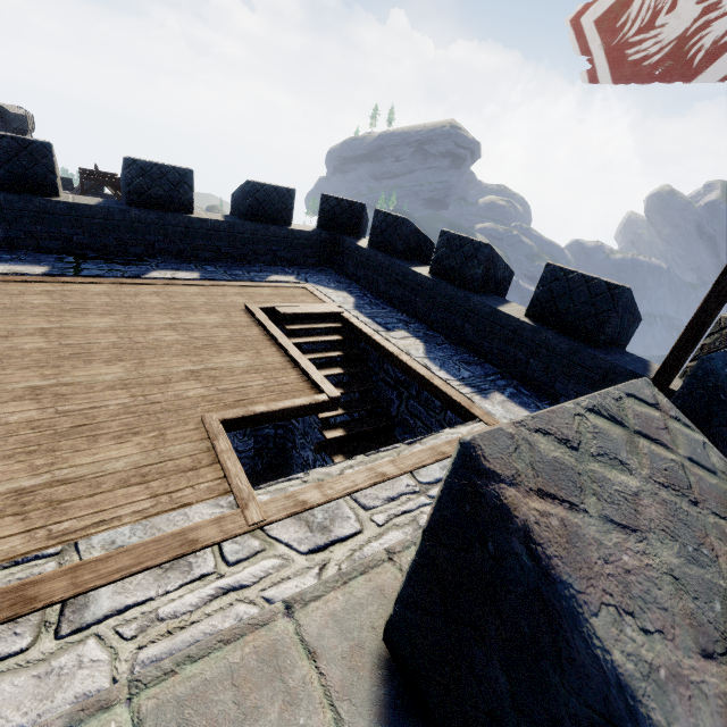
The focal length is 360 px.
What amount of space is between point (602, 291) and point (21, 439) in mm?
7190

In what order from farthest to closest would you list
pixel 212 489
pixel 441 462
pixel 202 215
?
pixel 202 215
pixel 441 462
pixel 212 489

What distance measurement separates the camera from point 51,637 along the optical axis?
2.01m

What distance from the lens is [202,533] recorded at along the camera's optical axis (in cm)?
270

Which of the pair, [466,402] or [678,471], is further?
[466,402]

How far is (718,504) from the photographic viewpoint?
1.28m

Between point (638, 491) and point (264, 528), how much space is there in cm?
256

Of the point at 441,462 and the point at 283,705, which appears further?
the point at 441,462

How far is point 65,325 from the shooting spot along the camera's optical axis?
499 cm

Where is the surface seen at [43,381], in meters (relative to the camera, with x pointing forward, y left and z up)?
(3.89, 3.42, -0.19)

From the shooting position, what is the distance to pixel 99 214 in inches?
298

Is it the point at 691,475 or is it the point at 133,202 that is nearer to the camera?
the point at 691,475

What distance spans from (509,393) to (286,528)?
14.3 feet

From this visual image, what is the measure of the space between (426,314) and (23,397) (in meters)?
6.70

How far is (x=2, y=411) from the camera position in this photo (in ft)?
11.2

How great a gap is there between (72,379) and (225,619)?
3244mm

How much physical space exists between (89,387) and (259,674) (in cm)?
385

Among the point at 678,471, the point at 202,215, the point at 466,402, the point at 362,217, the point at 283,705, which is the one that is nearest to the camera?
the point at 283,705

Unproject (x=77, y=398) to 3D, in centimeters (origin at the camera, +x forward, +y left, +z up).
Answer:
(376, 296, -36)

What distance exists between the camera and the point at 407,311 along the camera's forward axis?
28.2 ft

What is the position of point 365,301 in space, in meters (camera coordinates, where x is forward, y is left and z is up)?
(8.84, -0.04, 1.51)

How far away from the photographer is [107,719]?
3.51 ft

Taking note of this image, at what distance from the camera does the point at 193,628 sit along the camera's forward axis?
7.18ft
